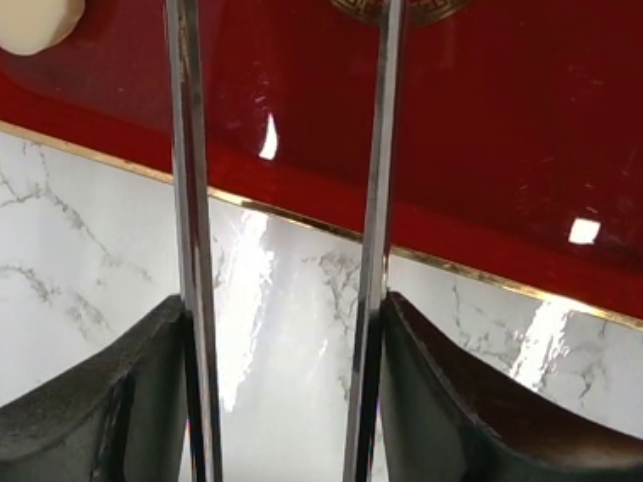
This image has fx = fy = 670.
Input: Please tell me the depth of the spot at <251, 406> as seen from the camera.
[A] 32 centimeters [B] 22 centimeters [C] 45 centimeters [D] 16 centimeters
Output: [B] 22 centimeters
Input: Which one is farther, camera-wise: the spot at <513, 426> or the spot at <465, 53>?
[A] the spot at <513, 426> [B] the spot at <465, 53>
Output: [B] the spot at <465, 53>
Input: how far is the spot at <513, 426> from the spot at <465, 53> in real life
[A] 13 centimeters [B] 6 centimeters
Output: [A] 13 centimeters
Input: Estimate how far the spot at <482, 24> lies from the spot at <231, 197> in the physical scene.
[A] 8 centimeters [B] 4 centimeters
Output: [A] 8 centimeters
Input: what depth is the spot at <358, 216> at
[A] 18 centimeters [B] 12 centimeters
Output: [A] 18 centimeters
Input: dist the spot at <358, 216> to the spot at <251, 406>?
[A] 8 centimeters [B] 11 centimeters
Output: [A] 8 centimeters
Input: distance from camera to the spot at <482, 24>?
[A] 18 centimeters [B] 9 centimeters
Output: [A] 18 centimeters
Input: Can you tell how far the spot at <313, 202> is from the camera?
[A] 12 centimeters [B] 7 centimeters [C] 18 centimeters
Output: [C] 18 centimeters
